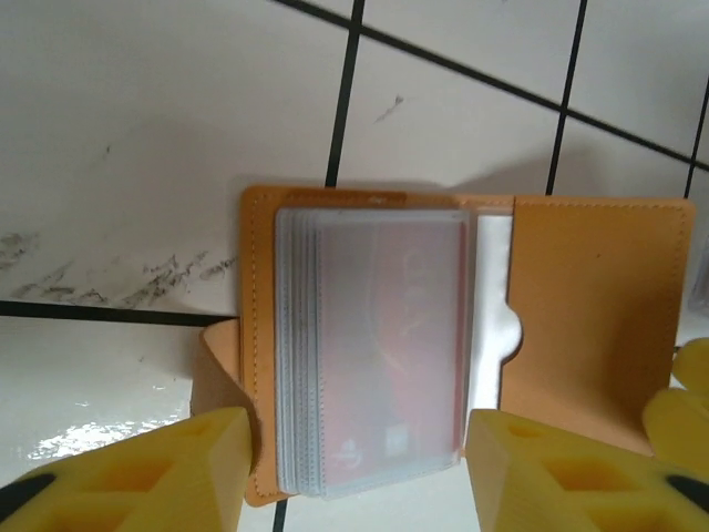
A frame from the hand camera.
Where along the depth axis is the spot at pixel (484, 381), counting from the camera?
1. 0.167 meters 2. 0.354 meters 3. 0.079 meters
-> 1
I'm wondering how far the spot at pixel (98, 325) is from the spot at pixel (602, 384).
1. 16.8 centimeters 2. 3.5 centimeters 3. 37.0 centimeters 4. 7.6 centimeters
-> 1
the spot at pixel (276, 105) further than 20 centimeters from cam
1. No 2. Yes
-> 1
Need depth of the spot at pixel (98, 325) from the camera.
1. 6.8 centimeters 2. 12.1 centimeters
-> 2
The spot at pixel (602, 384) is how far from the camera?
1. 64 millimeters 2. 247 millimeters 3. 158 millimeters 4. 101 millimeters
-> 3
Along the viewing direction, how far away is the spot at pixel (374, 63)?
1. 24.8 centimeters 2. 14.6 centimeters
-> 2
